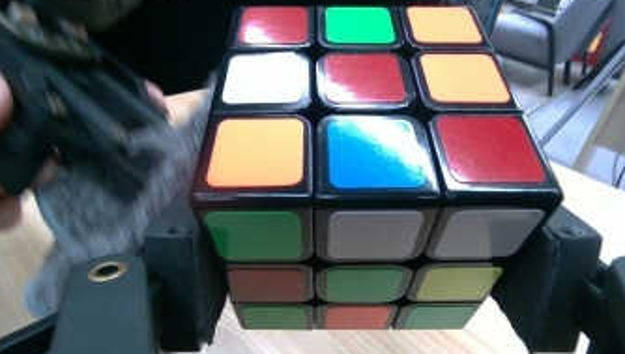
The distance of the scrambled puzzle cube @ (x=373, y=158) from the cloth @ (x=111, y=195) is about 5 inches.
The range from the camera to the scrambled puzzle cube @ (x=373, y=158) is 3 inches.
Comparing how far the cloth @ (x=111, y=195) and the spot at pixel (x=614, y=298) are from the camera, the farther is the cloth @ (x=111, y=195).
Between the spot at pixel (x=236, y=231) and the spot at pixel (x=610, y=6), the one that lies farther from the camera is the spot at pixel (x=610, y=6).
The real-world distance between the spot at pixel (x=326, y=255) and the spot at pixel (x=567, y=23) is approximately 132 inches.
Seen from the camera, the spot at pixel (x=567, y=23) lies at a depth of 107 inches.
